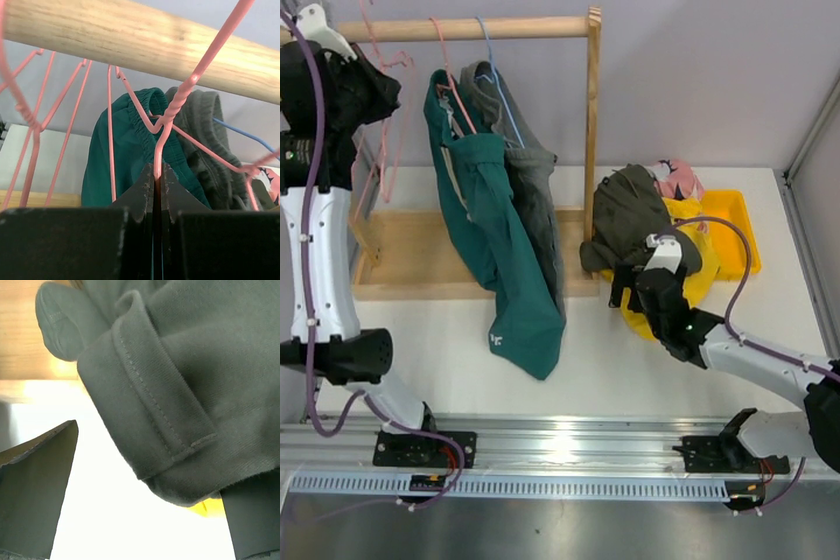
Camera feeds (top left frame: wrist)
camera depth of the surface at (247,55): 10.4 centimetres
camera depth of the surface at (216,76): 10.7 centimetres
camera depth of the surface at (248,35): 40.1 centimetres
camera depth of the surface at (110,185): 42.2 centimetres
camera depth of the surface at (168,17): 9.9 centimetres
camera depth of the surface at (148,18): 9.7 centimetres
